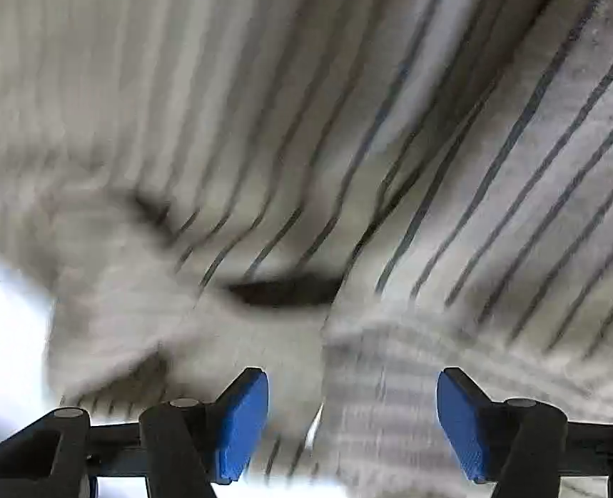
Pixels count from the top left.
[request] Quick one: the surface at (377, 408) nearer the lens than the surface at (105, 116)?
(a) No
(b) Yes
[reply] a
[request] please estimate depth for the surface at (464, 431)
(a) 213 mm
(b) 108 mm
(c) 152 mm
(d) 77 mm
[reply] b
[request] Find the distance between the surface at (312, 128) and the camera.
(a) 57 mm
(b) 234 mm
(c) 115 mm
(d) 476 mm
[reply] c
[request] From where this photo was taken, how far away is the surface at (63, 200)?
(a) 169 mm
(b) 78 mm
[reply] a
